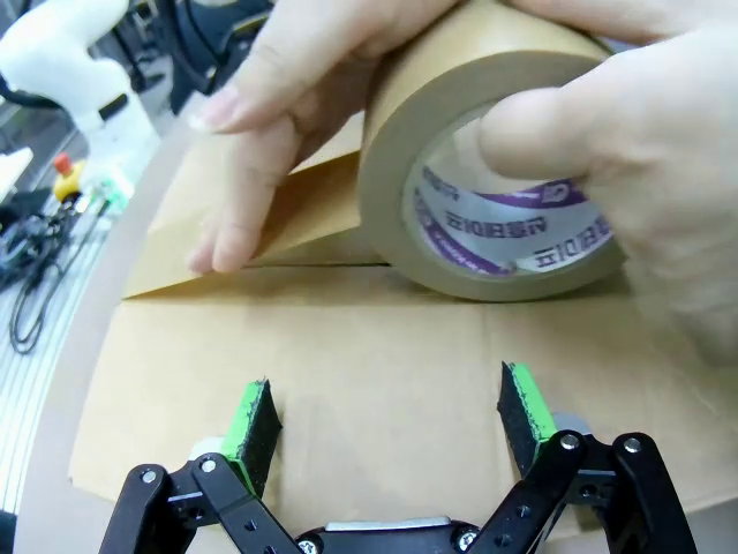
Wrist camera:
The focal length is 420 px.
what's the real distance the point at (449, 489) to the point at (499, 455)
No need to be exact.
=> 2 centimeters
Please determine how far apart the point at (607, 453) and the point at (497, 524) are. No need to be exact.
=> 4 centimeters
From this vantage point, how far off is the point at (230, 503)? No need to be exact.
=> 8 centimeters
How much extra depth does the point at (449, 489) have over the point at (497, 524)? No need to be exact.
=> 6 centimeters
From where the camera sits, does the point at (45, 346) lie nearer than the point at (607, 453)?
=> No
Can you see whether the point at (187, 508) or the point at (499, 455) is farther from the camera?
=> The point at (499, 455)
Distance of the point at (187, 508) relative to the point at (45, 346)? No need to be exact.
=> 61 centimeters
